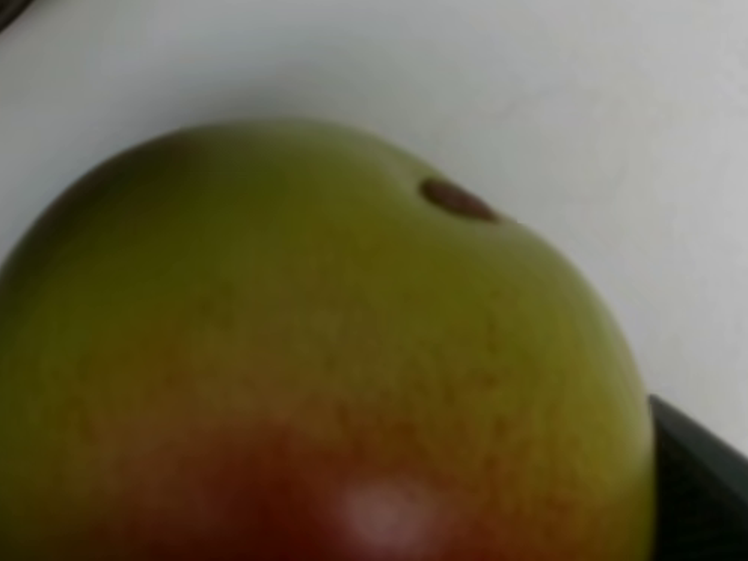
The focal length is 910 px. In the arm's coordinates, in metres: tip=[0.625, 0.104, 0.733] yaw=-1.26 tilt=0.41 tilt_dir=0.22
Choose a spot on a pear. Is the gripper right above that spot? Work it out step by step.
Pear: at (297, 350)
Spot straight below the gripper: (311, 427)
Gap right in the image ≈ -0.005 m
Gap up in the image ≈ 0.018 m
Image right, in the arm's axes = (cos(yaw), sin(yaw)) = (cos(-1.26), sin(-1.26)) = (0.306, -0.952)
Image up, in the arm's axes = (-sin(yaw), cos(yaw)) = (0.952, 0.306)
Move = gap right × image right + gap up × image up = -0.005 × (0.306, -0.952) + 0.018 × (0.952, 0.306) = (0.016, 0.010) m
New position = tip + move = (0.625, 0.104) + (0.016, 0.010) = (0.641, 0.114) m
Length of the move = √(0.016² + 0.010²) = 0.019 m
Lined up (within 0.02 m)? 0.019 < 0.02, so yes
